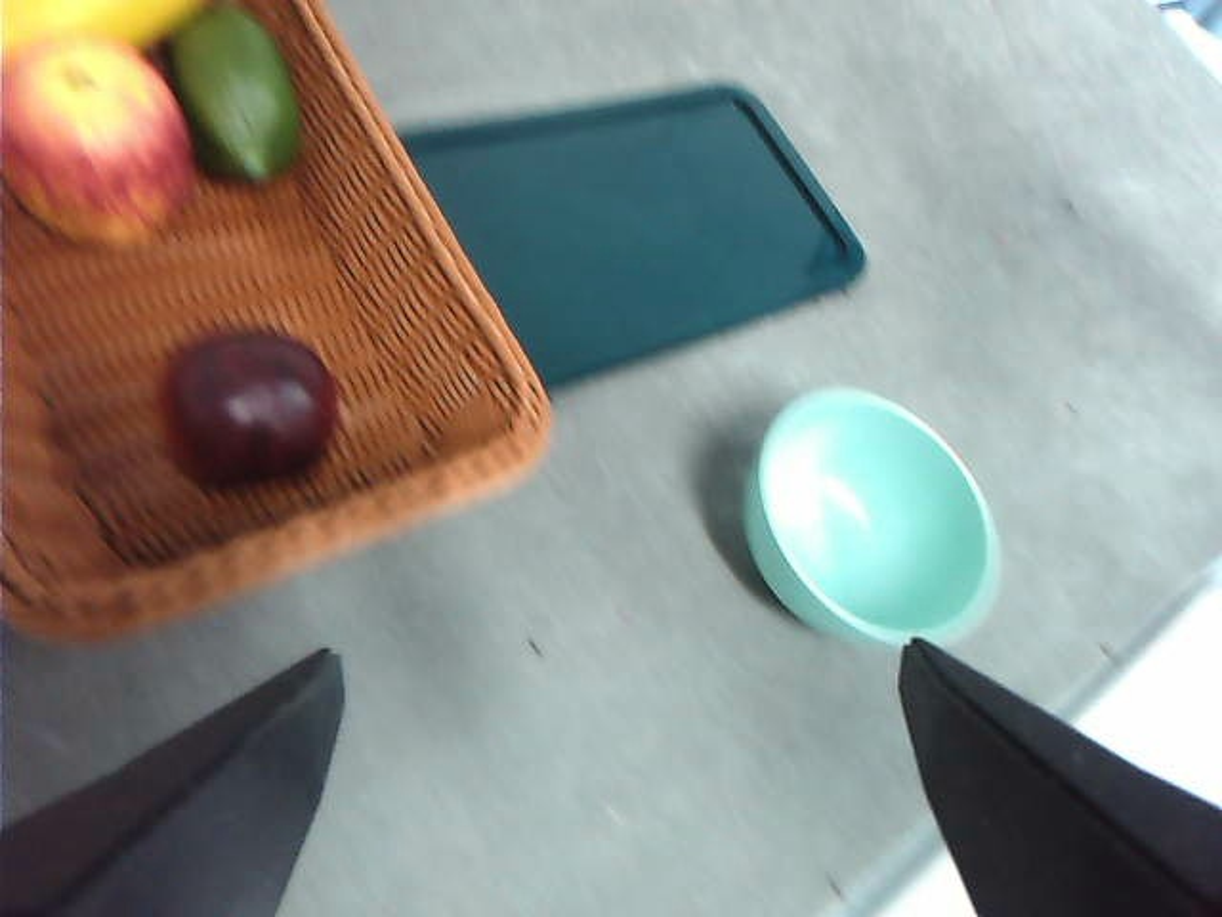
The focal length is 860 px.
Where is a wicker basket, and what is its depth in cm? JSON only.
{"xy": [337, 256], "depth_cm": 40.5}
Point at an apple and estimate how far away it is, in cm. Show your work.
Position in the image: (96, 144)
Opposite edges: (97, 39), (97, 239)
Size in pixels = 239 - 39 = 200 px
Physical size ≈ 7.5 cm
Distance from the camera = focal length * physical size / size in pixels = 860 * 7.5 / 200 = 32.2 cm
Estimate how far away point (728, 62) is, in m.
0.598
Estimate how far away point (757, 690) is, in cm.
39.5
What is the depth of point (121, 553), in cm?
31.9
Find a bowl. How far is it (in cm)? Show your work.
Position in the image: (871, 535)
Opposite edges: (745, 516), (990, 516)
Size in pixels = 990 - 745 = 245 px
Physical size ≈ 12.0 cm
Distance from the camera = focal length * physical size / size in pixels = 860 * 12.0 / 245 = 42.1 cm
